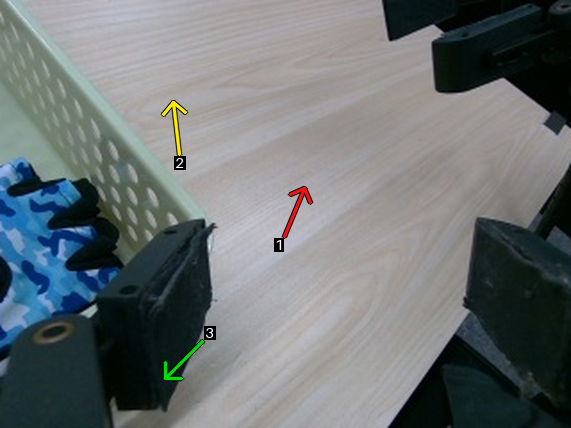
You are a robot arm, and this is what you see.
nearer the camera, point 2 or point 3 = point 3
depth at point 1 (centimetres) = 28.4
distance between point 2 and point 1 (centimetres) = 11.9
